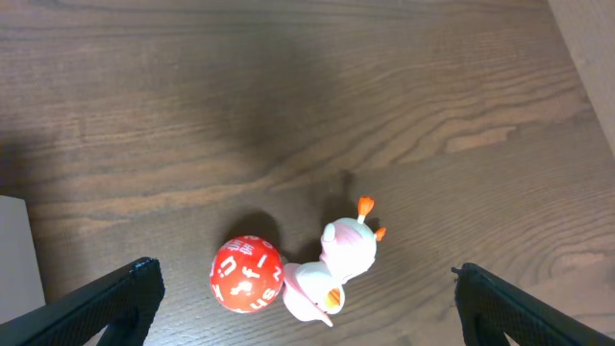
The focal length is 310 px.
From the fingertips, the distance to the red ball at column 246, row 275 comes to 16.5 cm.
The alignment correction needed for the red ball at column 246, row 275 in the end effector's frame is 4.7 cm to the left and 10.6 cm down.
